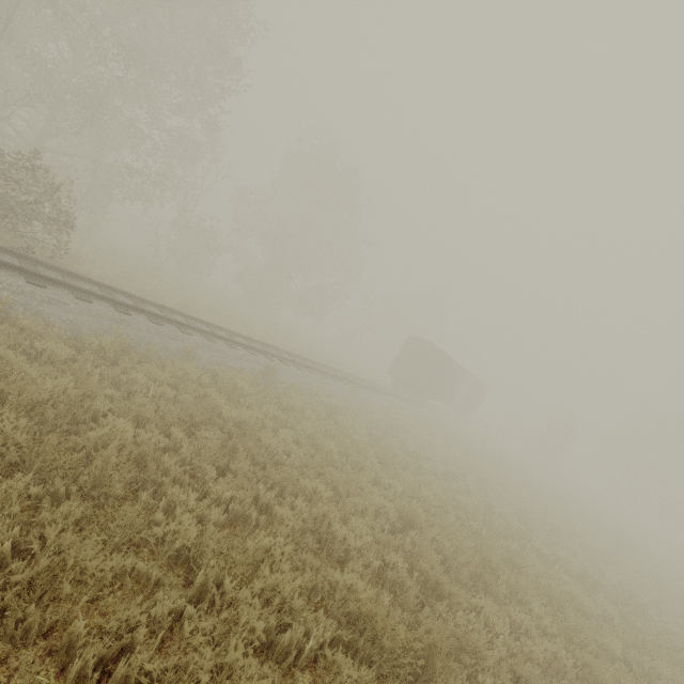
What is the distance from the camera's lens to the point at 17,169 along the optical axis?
10578 mm

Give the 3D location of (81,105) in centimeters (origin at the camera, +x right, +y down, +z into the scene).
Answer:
(-1222, -1112, 1606)

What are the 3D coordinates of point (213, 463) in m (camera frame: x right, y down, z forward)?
(-2.30, 2.17, 6.11)

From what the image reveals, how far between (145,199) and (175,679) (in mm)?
22704

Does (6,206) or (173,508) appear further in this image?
(6,206)

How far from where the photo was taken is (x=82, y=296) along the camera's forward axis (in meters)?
9.14

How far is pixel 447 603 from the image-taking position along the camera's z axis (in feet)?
18.7

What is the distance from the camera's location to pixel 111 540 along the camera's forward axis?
373 centimetres

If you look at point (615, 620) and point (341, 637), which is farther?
point (615, 620)

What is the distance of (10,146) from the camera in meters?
18.9

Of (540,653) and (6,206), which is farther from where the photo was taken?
(6,206)

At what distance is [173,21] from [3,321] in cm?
2008

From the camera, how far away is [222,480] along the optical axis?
5.64m

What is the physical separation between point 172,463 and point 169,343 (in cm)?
566

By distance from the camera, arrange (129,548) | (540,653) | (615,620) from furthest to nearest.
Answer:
(615,620), (540,653), (129,548)

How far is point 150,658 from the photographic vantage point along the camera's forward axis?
2986mm

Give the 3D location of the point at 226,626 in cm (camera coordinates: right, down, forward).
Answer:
(-112, 276, 331)

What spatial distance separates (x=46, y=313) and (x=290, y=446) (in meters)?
6.15

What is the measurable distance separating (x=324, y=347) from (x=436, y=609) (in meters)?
30.8

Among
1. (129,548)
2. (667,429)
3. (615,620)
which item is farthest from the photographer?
(667,429)

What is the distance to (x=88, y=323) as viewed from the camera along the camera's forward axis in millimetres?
8227

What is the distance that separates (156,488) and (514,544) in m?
9.38

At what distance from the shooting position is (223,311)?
22.5 m
